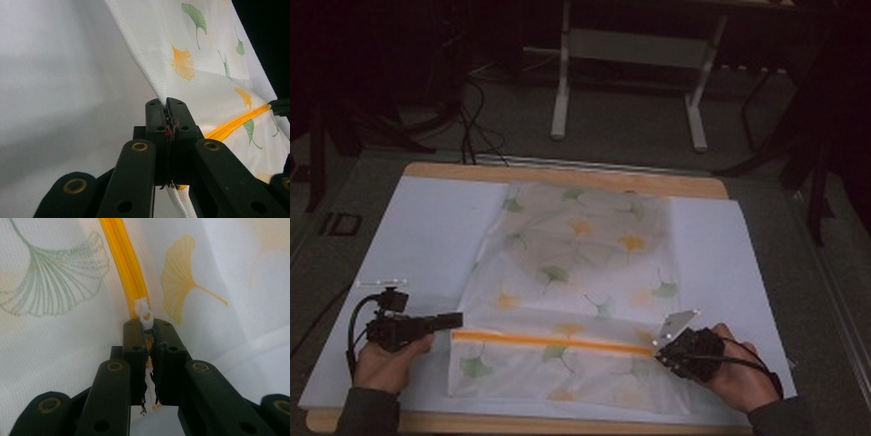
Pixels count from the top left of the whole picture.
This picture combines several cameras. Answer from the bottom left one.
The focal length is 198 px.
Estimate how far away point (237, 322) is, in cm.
14.4
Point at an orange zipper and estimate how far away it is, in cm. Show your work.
Position in the image: (123, 259)
Edge pixels: (116, 268), (136, 261)
Size in pixels = sqrt((136 - 116)^2 + (268 - 261)^2) = 21 px
Physical size ≈ 1.1 cm
Distance = focal length * physical size / size in pixels = 198 * 1.1 / 21 = 10.4 cm
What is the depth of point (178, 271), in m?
0.135
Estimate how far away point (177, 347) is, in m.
0.079
